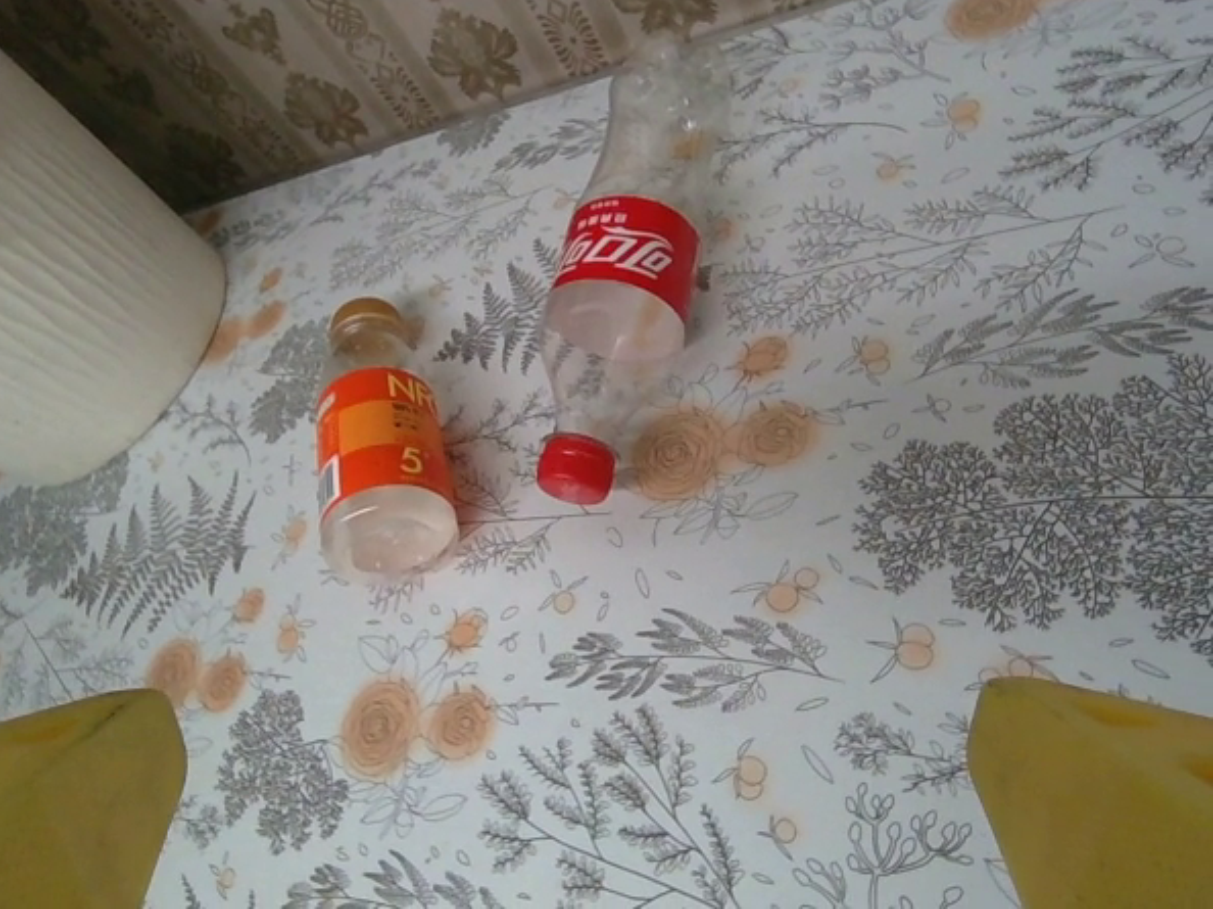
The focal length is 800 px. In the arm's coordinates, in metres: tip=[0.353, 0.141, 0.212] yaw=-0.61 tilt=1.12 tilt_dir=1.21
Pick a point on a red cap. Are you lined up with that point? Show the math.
Red cap: pixel (574, 470)
Spot straight below the gripper: (874, 873)
Gap right in the picture ≈ -0.072 m
Gap up in the picture ≈ 0.138 m
Picture right, in the arm's axes = (cos(yaw), sin(yaw)) = (cos(-0.61), sin(-0.61)) = (0.820, -0.573)
Picture up, in the arm's axes = (-sin(yaw), cos(yaw)) = (0.573, 0.820)
Move = gap right * picture right + gap up * picture up = -0.072 * (0.820, -0.573) + 0.138 * (0.573, 0.820) = (0.020, 0.154) m
Goal = tip + move = (0.353, 0.141) + (0.020, 0.154) = (0.373, 0.295) m
Distance to move = sqrt(0.020^2 + 0.154^2) = 0.155 m
Lined up (within 0.02 m)? 0.155 >= 0.02, so no
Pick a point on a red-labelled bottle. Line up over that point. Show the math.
Red-labelled bottle: pixel (625, 276)
Spot straight below the gripper: (874, 873)
Gap right in the picture ≈ -0.038 m
Gap up in the picture ≈ 0.209 m
Picture right, in the arm's axes = (cos(yaw), sin(yaw)) = (cos(-0.61), sin(-0.61)) = (0.820, -0.573)
Picture up, in the arm's axes = (-sin(yaw), cos(yaw)) = (0.573, 0.820)
Move = gap right * picture right + gap up * picture up = -0.038 * (0.820, -0.573) + 0.209 * (0.573, 0.820) = (0.089, 0.193) m
Goal = tip + move = (0.353, 0.141) + (0.089, 0.193) = (0.442, 0.334) m
Distance to move = sqrt(0.089^2 + 0.193^2) = 0.213 m
Lined up already (within 0.02 m)? 0.213 >= 0.02, so no
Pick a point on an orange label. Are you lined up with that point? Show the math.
Orange label: pixel (380, 434)
Spot straight below the gripper: (874, 873)
Gap right in the picture ≈ -0.154 m
Gap up in the picture ≈ 0.169 m
Picture right, in the arm's axes = (cos(yaw), sin(yaw)) = (cos(-0.61), sin(-0.61)) = (0.820, -0.573)
Picture up, in the arm's axes = (-sin(yaw), cos(yaw)) = (0.573, 0.820)
Move = gap right * picture right + gap up * picture up = -0.154 * (0.820, -0.573) + 0.169 * (0.573, 0.820) = (-0.029, 0.227) m
Goal = tip + move = (0.353, 0.141) + (-0.029, 0.227) = (0.324, 0.368) m
Distance to move = sqrt((-0.029)^2 + 0.227^2) = 0.229 m
Lined up (within 0.02 m)? 0.229 >= 0.02, so no
